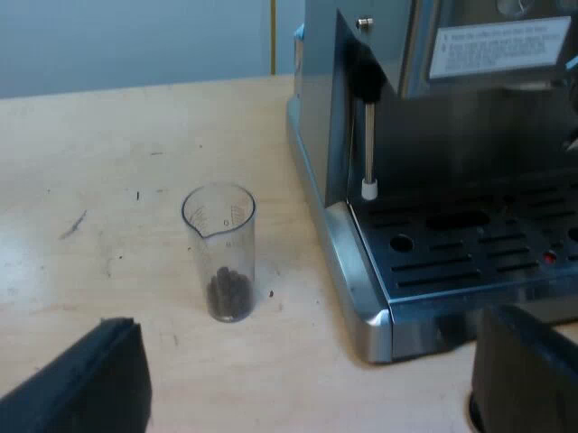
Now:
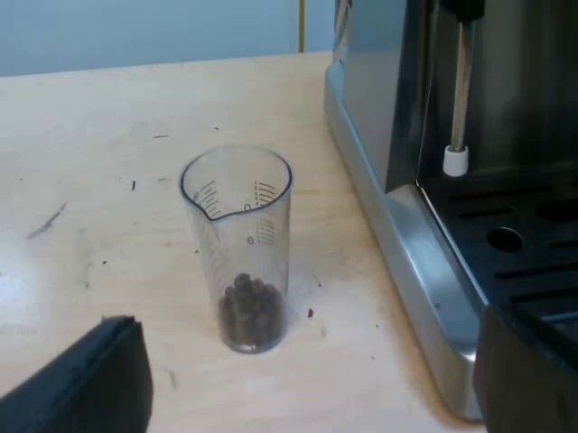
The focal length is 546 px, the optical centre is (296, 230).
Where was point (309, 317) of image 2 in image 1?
[270, 296]
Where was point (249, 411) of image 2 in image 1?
[228, 360]
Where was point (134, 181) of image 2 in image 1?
[138, 192]
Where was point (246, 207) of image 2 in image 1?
[224, 223]
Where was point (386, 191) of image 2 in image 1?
[325, 206]
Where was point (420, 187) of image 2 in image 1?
[349, 203]
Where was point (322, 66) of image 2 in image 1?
[286, 92]
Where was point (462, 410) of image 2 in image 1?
[367, 356]
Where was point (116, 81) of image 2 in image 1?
[117, 103]
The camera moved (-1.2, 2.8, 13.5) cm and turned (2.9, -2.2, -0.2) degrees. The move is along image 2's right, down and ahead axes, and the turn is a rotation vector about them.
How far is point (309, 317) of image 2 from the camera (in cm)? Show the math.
In image 1: (270, 296)
Lens distortion: small
Corrected for the turn = (270, 296) rotated by (-2.9, 2.2, 0.2) degrees = (291, 324)
Shift in x = 291 − 309 = -18 px
Pixels from centre = 291 − 296 = -5 px
Depth = (focal length × move right − pixels from centre × move ahead) ÷ shift = (546 × (-1.2) − (-5) × 13.5) ÷ (-18) = (-655.2 − (-67.5)) ÷ (-18) = -587.7 ÷ (-18) = 32.7 cm
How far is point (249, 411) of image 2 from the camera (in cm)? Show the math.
In image 1: (228, 360)
Lens distortion: small
Corrected for the turn = (228, 360) rotated by (-2.9, 2.2, 0.2) degrees = (248, 389)
Shift in y = 389 − 411 = -22 px
Pixels from centre = 389 − 230 = 159 px
Depth = (focal length × move down − pixels from centre × move ahead) ÷ shift = (546 × 2.8 − 159 × 13.5) ÷ (-22) = (1528.8 − 2146.5) ÷ (-22) = -617.7 ÷ (-22) = 28.1 cm
